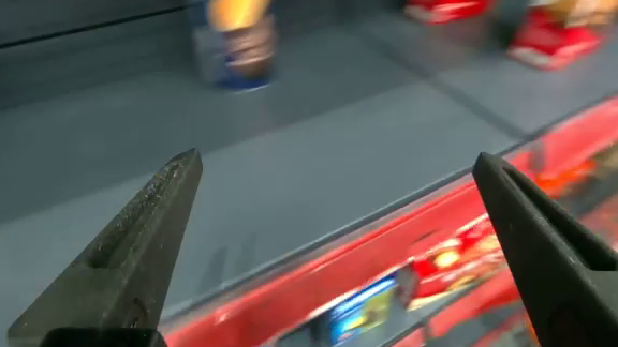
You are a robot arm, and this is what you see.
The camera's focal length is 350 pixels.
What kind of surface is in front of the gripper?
A grey shelf
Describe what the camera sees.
Two dark gripper fingers reach in from the left and right over a mostly empty grey shelf with a red front edge. A blurry can-shaped item with a blue lower part stands near the top, and some red packages are at the upper right. More colourful packages, including red and blue ones, can be seen below the shelf edge.
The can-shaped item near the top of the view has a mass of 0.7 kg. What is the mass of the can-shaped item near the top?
0.7 kg
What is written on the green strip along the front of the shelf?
The strip is red, and no writing is readable on it.
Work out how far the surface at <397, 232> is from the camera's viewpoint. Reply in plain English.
The camera is 261 mm from the surface at <397, 232>.
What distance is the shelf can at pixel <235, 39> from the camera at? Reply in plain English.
That's 313 mm.
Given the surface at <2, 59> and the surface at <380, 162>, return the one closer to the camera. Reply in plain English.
The surface at <380, 162> is the nearer one.
